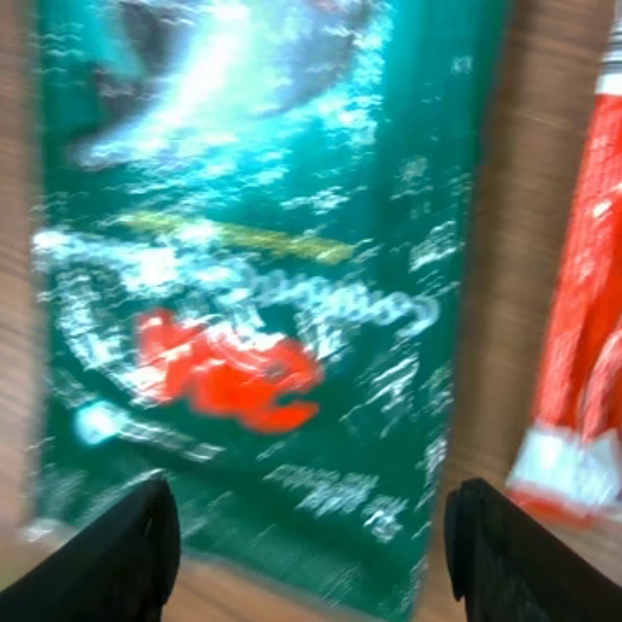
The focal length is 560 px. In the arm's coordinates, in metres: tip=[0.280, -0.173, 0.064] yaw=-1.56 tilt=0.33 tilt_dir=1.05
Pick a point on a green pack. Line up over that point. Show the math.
Green pack: at (258, 137)
Going straight down, the gripper lands at: (380, 375)
Offset right in the picture ≈ -0.032 m
Offset up in the picture ≈ 0.061 m
Picture right, in the arm's axes = (cos(yaw), sin(yaw)) = (cos(-1.56), sin(-1.56)) = (0.011, -1.000)
Picture up, in the arm's axes = (-sin(yaw), cos(yaw)) = (1.000, 0.011)
Move = offset right × picture right + offset up × picture up = -0.032 × (0.011, -1.000) + 0.061 × (1.000, 0.011) = (0.061, 0.033) m
Target = tip + move = (0.280, -0.173) + (0.061, 0.033) = (0.341, -0.140) m
Distance to move = √(0.061² + 0.033²) = 0.069 m
Already lined up (within 0.02 m)? 0.069 ≥ 0.02, so no
